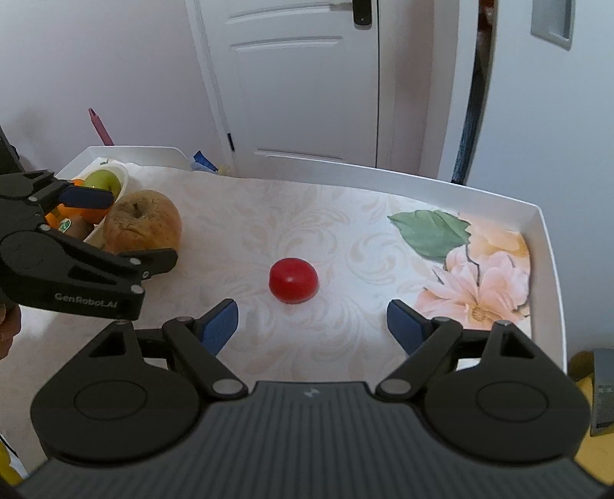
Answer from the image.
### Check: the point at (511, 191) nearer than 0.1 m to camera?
No

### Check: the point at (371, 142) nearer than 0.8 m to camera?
No

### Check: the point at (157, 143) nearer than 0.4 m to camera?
No

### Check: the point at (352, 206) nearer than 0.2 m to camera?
No

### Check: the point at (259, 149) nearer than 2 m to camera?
Yes

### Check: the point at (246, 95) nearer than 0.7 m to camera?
No

